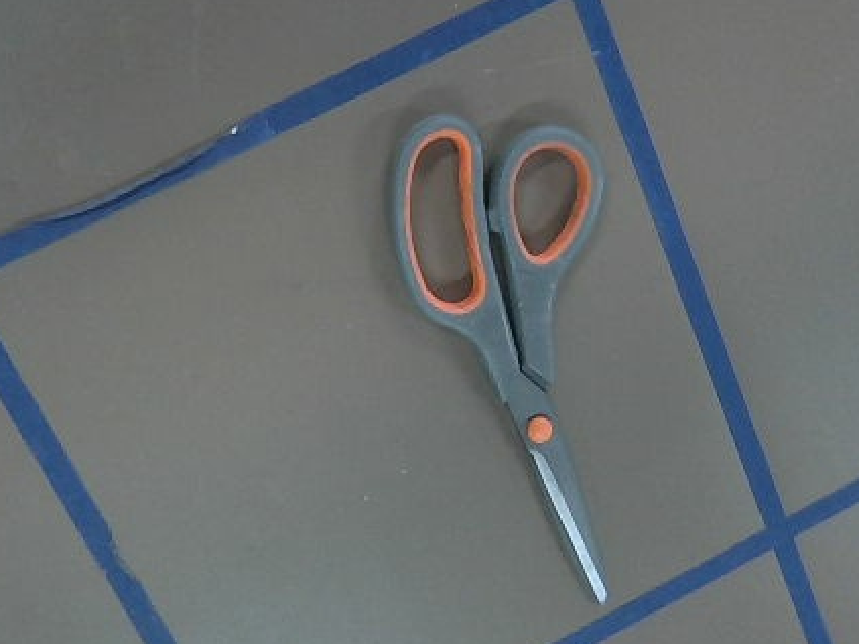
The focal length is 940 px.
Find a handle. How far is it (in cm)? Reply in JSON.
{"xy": [478, 315], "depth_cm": 33.6}
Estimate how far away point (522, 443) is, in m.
0.357
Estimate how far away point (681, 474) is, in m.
0.374
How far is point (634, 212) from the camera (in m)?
0.349
